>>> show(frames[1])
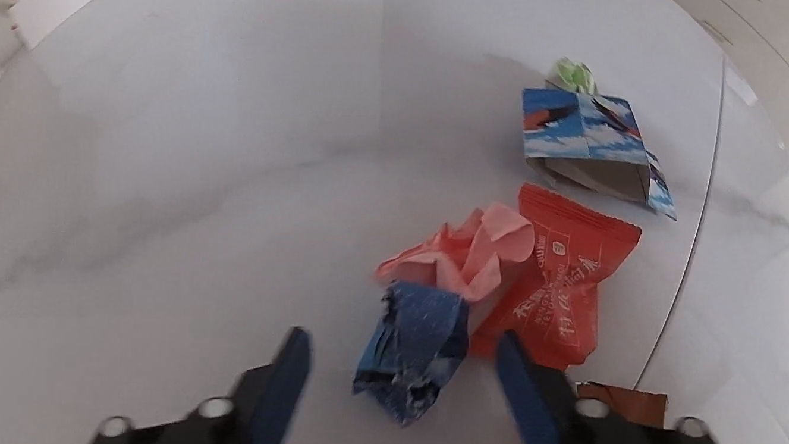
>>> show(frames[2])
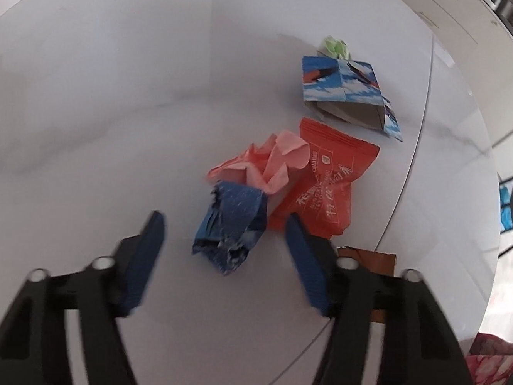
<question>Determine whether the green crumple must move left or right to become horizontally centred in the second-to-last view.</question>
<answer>left</answer>
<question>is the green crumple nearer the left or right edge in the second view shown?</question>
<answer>right</answer>
